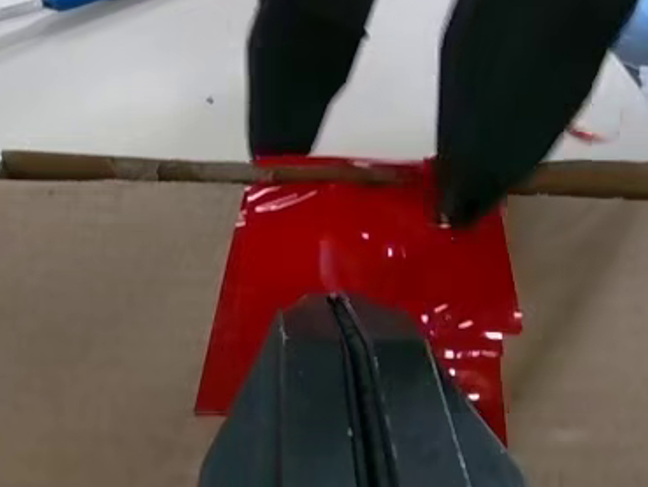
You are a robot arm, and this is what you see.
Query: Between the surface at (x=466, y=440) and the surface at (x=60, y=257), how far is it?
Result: 8.2 centimetres.
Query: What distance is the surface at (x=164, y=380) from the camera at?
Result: 10.3 centimetres.
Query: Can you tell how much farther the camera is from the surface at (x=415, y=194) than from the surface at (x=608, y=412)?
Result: 2.5 centimetres.
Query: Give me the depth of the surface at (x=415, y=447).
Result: 6.2 centimetres.
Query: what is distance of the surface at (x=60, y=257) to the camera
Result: 11.9 centimetres.
